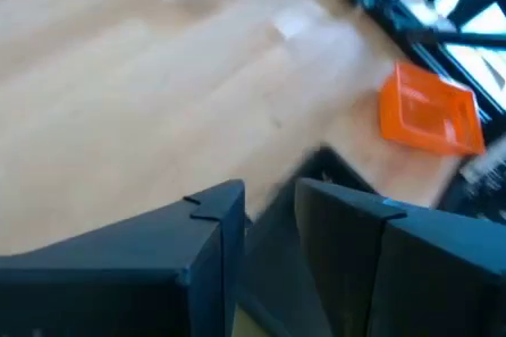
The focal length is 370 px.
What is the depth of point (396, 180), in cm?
55.2
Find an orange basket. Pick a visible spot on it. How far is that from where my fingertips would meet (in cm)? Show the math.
Where the fingertips would meet: at (265, 200), depth ≈ 11.0 cm
Orange basket: at (429, 119), depth ≈ 61.7 cm
Forward = object depth - fingertip depth = 61.7 - 11.0 = 50.7 cm
Right of the fingertips ≈ 32.4 cm
Down from the fingertips ≈ -4.6 cm
Distance = sqrt(forward^2 + right^2 + down^2) = sqrt(50.7^2 + 32.4^2 + (-4.6)^2) = 60.3 cm
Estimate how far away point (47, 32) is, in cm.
44.5
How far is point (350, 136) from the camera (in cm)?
55.1
